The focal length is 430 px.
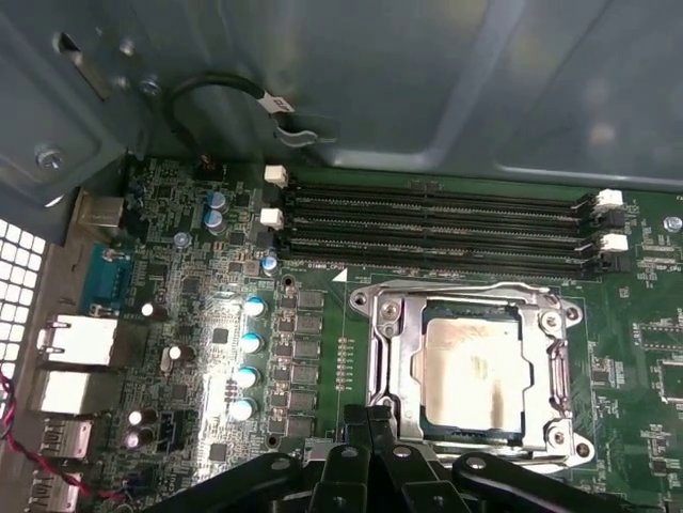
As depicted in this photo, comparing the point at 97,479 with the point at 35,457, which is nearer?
the point at 35,457

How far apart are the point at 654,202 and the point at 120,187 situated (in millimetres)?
252

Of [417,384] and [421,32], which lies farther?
[417,384]

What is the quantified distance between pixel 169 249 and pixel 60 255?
0.04 metres

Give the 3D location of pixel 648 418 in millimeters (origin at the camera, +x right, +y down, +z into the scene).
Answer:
(130, 66, 176)

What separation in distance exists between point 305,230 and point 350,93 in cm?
6.2

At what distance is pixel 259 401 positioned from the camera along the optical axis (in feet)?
0.57

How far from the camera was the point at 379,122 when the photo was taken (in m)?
0.17

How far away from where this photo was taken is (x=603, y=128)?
16.2 cm

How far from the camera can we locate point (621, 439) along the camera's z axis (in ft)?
0.57

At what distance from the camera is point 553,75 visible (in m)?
0.14

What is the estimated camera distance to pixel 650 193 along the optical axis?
20.2 cm

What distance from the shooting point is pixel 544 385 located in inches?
6.77

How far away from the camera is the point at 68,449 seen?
0.15m

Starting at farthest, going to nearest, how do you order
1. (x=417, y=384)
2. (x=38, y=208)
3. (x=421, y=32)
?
(x=417, y=384) > (x=38, y=208) > (x=421, y=32)

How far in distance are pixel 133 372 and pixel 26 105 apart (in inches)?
4.27

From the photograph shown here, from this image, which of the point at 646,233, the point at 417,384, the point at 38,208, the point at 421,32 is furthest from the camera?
the point at 646,233

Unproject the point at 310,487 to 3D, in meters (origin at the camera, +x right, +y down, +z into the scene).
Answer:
(-0.007, 0.056, 0.105)

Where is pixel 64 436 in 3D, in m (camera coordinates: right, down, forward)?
(-0.101, 0.065, 0.155)

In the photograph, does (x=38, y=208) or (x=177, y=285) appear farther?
(x=177, y=285)

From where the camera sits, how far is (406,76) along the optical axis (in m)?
0.14

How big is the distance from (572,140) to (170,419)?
19.5 cm

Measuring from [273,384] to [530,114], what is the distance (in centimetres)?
14.6
